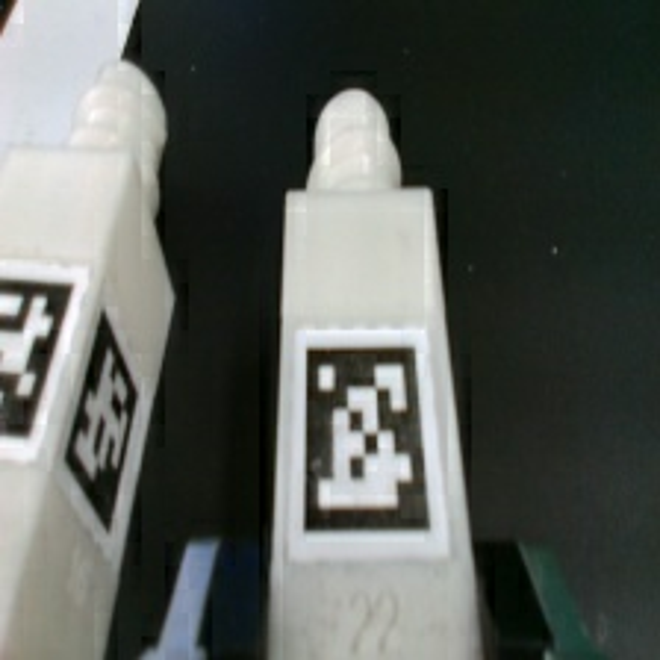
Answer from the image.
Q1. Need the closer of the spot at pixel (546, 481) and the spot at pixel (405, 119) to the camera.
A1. The spot at pixel (546, 481)

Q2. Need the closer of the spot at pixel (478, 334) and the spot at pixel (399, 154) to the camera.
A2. The spot at pixel (478, 334)

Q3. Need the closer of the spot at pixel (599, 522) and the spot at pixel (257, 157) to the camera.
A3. The spot at pixel (599, 522)

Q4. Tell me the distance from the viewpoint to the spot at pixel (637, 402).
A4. 4.4 inches

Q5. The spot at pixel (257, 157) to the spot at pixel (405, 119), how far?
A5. 1.8 inches

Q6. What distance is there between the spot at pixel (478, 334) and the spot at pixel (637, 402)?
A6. 1.5 inches

